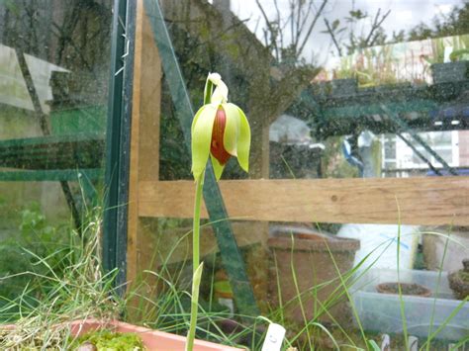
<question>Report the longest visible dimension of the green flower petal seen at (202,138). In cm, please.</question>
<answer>Roughly 5.0 centimetres</answer>
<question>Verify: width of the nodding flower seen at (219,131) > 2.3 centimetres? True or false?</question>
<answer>True</answer>
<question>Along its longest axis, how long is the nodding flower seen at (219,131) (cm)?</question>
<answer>Roughly 7.2 centimetres</answer>
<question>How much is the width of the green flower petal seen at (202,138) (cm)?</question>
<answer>Roughly 1.3 centimetres</answer>
